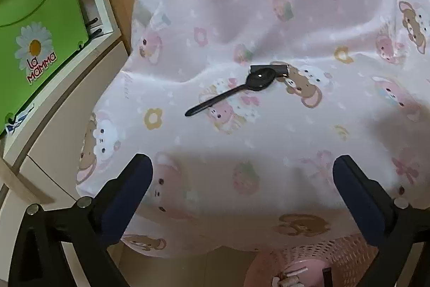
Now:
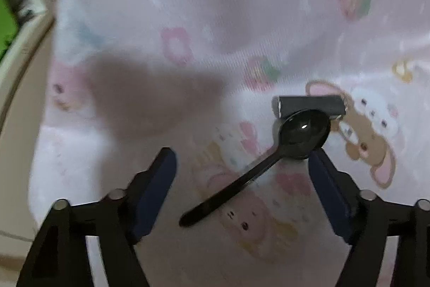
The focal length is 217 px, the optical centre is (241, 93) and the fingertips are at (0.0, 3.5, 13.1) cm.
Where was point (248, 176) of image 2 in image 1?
[225, 94]
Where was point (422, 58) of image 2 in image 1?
[364, 48]
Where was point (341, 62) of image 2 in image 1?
[291, 50]
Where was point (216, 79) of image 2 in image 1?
[219, 55]
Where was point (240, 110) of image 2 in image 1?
[230, 72]
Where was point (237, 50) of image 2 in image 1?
[230, 41]
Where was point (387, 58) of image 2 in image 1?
[325, 46]
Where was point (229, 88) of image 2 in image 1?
[225, 61]
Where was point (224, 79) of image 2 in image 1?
[223, 56]
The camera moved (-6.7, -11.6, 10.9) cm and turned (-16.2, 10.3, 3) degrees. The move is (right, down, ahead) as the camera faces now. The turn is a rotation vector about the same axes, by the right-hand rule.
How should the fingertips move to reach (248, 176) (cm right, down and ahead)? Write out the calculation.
Match in image 1: (225, 94)
Lens distortion: small
Corrected for the turn = (225, 94) rotated by (16.2, -10.3, -3) degrees = (181, 32)
Disparity in y = 32 - 176 = -144 px
Pixels from centre = 32 - 93 = -61 px
Depth = (focal length * move down - pixels from centre * move ahead) / disparity = (217 * (-11.6) - (-61) * 10.9) / (-144) = (-2517.2 - (-664.9)) / (-144) = -1852.3 / (-144) = 12.9 cm
Right of the camera ~ 0.4 cm
Down from the camera ~ 5.2 cm
Offset = (right, down, depth) - fingertips = (0.4, 5.2, 12.9) - (0.0, 3.5, 13.1) = (0.4, 1.7, -0.2) cm
Between the fingers? maybe
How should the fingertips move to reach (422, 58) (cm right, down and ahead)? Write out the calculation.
Match in image 1: (364, 48)
Lens distortion: too large to triangulate
Depth by eye ~ 16.3 cm
Right of the camera ~ 18.6 cm
Down from the camera ~ -3.6 cm
Offset = (right, down, depth) - fingertips = (18.6, -3.6, 16.3) - (0.0, 3.5, 13.1) = (18.6, -7.1, 3.2) cm
Between the fingers? no
